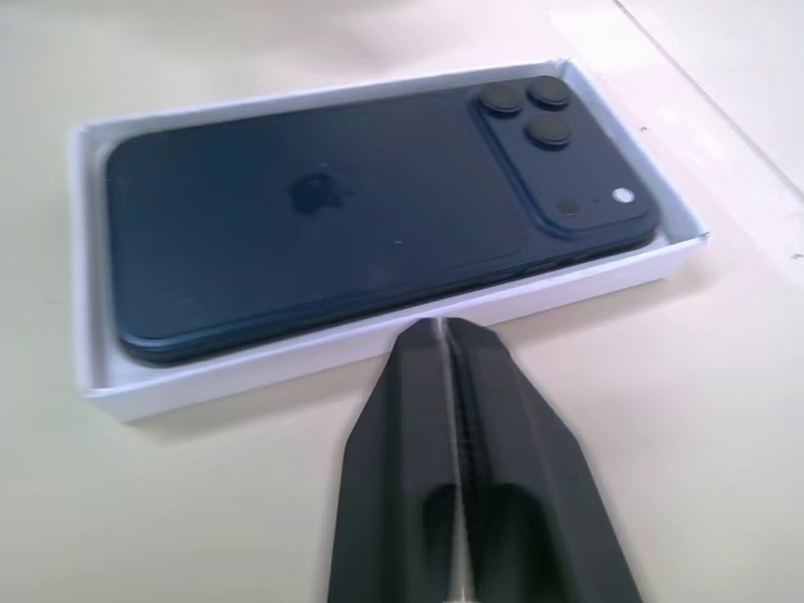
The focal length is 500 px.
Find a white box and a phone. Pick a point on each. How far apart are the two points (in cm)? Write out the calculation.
White box: at (132, 390), depth ≈ 11.5 cm
Phone: at (518, 194), depth ≈ 15.1 cm
Offset across the image ≈ 11.2 cm
Depth offset = 15.1 - 11.5 = 3.6 cm
Total distance = sqrt(offset across the image^2 + depth offset^2) = sqrt(11.2^2 + 3.6^2) = 11.8 cm
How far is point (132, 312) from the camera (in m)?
0.121
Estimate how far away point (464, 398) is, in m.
0.071
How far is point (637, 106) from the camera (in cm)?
22.9
